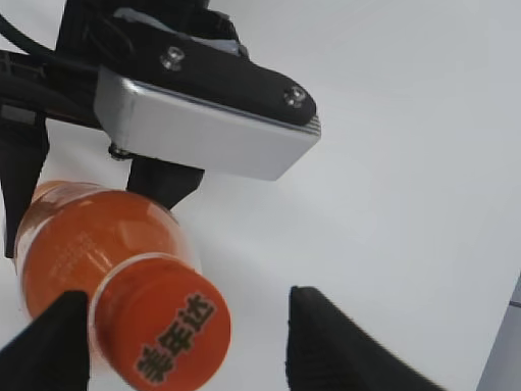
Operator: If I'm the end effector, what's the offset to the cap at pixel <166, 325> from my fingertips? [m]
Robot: left: 0.006m, then up: 0.008m, then back: 0.009m
